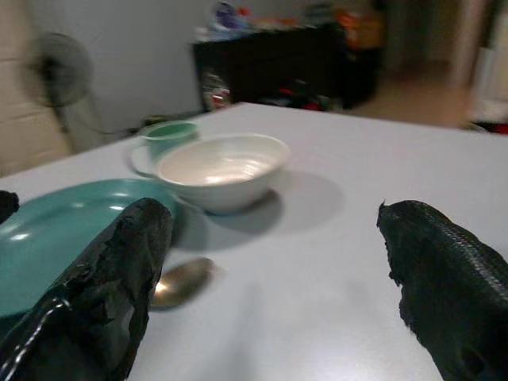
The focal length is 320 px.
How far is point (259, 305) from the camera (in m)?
0.251
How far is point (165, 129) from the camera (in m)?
0.463
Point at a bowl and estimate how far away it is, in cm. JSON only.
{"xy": [219, 174], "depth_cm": 41.7}
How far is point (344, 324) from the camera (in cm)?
22.8
